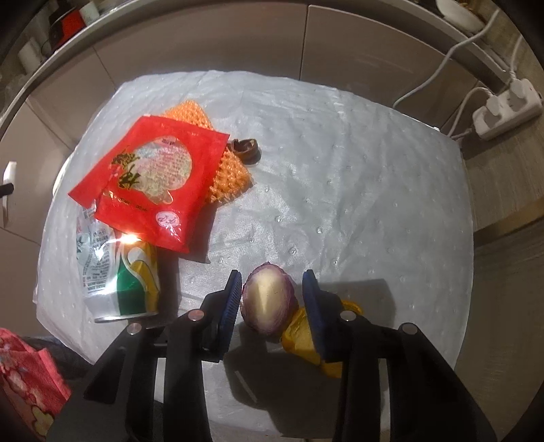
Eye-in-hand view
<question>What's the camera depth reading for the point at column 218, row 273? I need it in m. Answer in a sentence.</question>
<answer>The point at column 218, row 273 lies at roughly 0.154 m from the camera.</answer>
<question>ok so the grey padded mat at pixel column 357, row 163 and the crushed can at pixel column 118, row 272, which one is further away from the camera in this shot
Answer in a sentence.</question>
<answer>Looking at the grey padded mat at pixel column 357, row 163 and the crushed can at pixel column 118, row 272, the one further back is the grey padded mat.</answer>
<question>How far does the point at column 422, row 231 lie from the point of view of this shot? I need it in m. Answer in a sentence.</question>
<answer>In camera coordinates, the point at column 422, row 231 has a depth of 0.166 m.</answer>
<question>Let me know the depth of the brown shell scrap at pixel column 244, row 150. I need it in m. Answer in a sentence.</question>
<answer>The brown shell scrap at pixel column 244, row 150 lies at roughly 0.181 m from the camera.</answer>
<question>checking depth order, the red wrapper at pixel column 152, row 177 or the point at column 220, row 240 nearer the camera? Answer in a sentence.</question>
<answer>Between the point at column 220, row 240 and the red wrapper at pixel column 152, row 177, the nearer to the camera turns out to be the red wrapper at pixel column 152, row 177.</answer>
